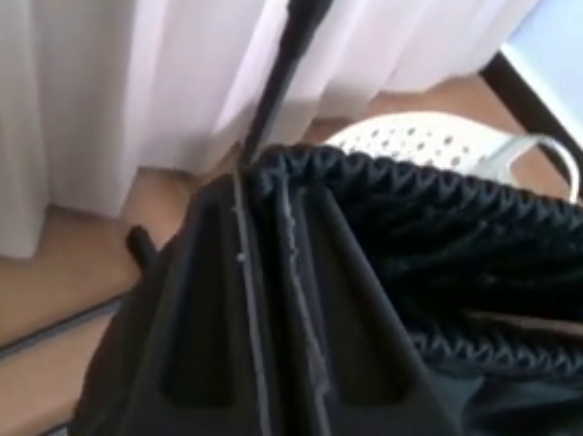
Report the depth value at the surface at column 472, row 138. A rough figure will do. 1.28 meters
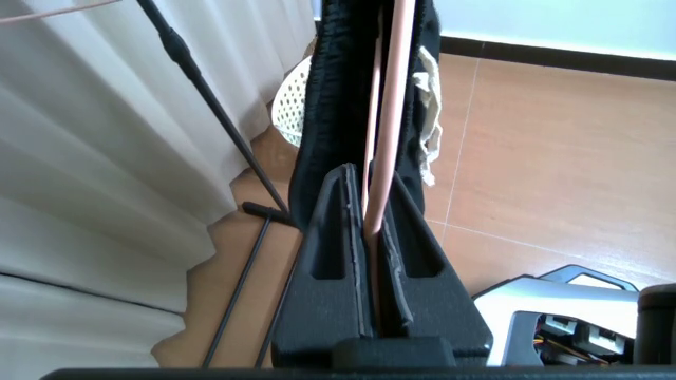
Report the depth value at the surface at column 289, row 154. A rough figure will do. 1.44 meters
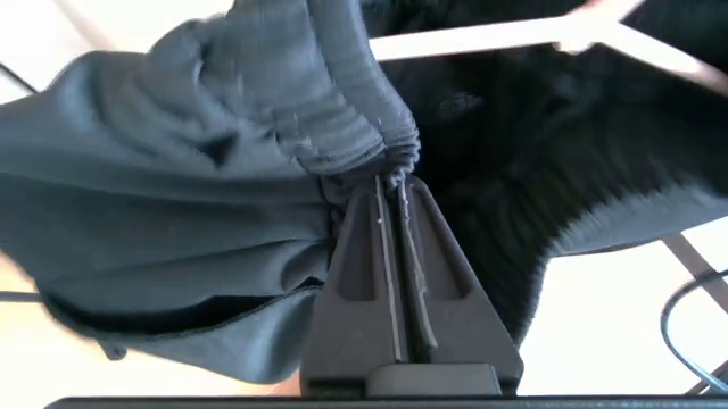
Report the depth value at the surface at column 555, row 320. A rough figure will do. 1.26 meters
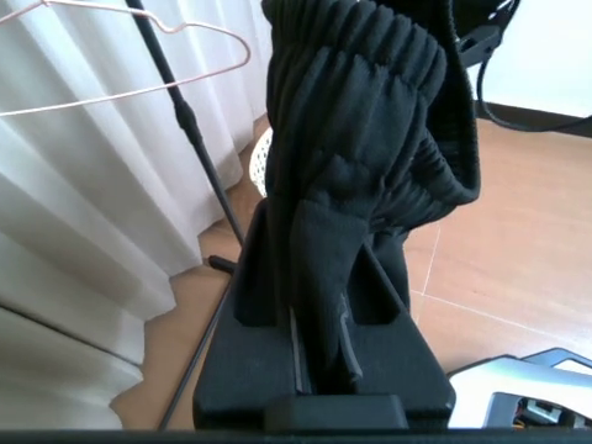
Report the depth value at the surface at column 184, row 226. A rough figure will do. 1.35 meters
